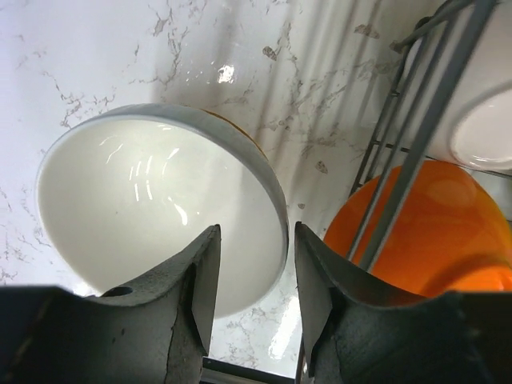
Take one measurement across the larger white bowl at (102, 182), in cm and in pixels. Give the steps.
Real span ≈ 10.9 cm
Edge pixels: (38, 176), (287, 230)
Span in pixels = √((287 - 38)² + (230 - 176)²) = 255 px
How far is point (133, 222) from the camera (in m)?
0.189
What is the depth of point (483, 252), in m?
0.145
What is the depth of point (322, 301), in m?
0.081
